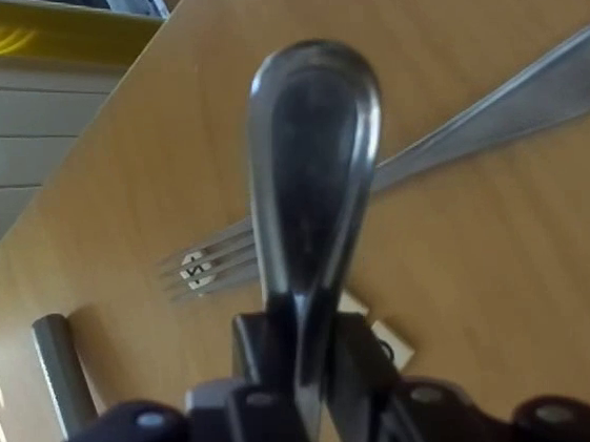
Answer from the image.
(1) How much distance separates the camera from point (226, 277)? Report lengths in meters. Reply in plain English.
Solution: From the viewpoint of this photo, point (226, 277) is 0.36 m away.
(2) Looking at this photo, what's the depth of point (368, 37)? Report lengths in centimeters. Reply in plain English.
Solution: Point (368, 37) sits 30 cm from the camera.
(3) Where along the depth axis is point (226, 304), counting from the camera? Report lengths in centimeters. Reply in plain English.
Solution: Relative to the camera, point (226, 304) sits at a depth of 36 cm.
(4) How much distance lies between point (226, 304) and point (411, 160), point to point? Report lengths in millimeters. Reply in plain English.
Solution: Straight-line distance, point (226, 304) to point (411, 160): 118 mm.
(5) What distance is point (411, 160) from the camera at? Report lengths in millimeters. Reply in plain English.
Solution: Point (411, 160) is at a depth of 294 mm.
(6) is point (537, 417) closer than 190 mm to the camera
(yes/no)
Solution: yes
